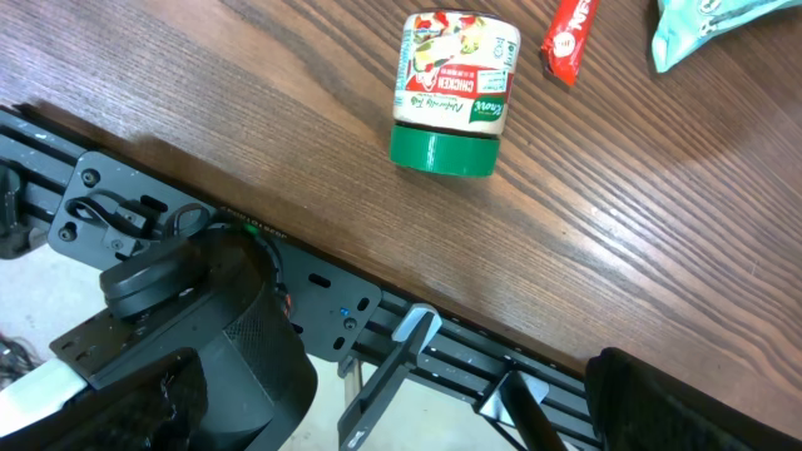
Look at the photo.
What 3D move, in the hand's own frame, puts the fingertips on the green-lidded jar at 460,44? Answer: 3.1 cm right, 6.5 cm up, 15.6 cm forward
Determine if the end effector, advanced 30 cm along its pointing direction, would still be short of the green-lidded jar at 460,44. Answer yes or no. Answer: No
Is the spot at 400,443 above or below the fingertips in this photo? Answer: Below
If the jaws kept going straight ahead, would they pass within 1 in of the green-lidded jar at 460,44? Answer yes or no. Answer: No
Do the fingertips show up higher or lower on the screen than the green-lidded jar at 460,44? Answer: Lower
